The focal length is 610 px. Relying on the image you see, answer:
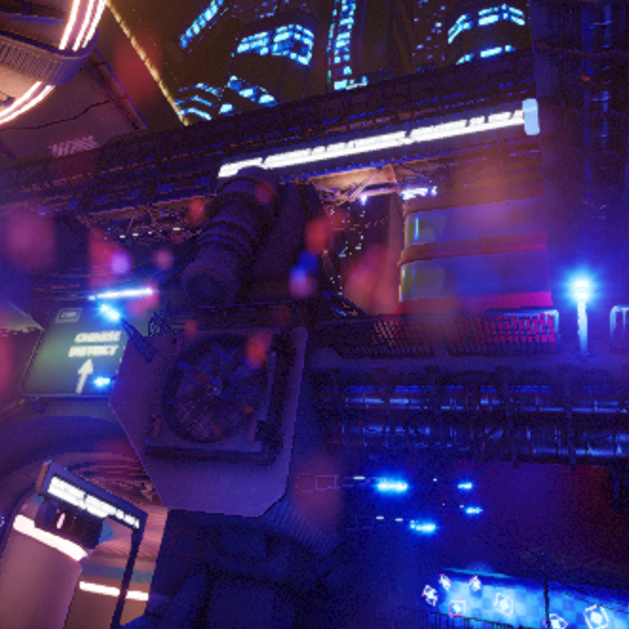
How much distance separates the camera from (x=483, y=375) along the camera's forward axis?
758 inches

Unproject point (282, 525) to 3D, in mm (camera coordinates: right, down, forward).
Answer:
(-1128, 6373, 19154)

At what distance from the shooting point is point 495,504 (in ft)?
119

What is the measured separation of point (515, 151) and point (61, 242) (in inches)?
1320

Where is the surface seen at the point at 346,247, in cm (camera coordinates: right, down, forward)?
(296, -710, 6411)

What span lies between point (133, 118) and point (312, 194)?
2339 cm

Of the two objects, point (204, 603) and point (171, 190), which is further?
point (171, 190)

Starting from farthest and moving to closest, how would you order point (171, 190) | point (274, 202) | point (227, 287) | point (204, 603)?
point (171, 190)
point (274, 202)
point (227, 287)
point (204, 603)

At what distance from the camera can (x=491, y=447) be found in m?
19.8

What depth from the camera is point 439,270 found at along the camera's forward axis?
149ft

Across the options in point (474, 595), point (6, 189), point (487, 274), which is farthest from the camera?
point (6, 189)

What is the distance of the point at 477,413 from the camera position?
1933 cm

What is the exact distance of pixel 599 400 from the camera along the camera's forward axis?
18.3 m

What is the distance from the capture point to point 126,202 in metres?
60.0

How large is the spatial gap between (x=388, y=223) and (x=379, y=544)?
129 ft

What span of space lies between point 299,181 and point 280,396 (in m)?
36.2

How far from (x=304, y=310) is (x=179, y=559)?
445 inches

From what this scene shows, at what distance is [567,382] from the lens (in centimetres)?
1807

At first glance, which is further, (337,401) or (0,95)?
(337,401)

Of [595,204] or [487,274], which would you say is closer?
[595,204]

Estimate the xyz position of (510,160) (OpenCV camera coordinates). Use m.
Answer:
(14.58, -11.97, 48.66)

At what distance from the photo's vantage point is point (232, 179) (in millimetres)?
30255

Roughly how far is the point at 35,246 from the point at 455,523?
29993 mm
